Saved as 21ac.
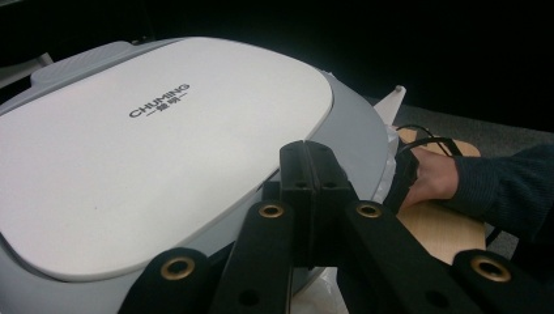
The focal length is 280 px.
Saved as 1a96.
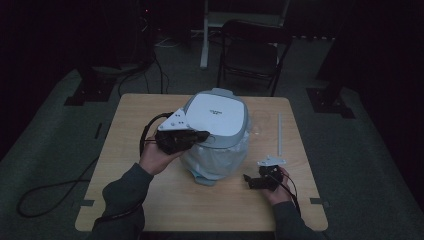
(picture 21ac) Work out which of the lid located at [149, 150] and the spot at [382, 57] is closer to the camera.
the lid located at [149, 150]
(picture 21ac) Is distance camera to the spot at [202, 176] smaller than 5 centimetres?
no
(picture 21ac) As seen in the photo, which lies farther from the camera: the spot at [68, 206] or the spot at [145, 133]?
the spot at [145, 133]
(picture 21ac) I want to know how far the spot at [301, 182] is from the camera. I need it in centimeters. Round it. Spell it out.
eight centimetres
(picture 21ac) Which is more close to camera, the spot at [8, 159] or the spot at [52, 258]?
the spot at [52, 258]
